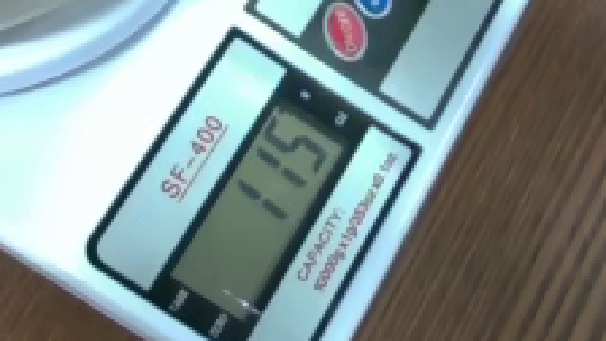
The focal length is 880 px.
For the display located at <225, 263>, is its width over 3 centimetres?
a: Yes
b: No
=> b
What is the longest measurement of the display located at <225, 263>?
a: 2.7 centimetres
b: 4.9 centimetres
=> b
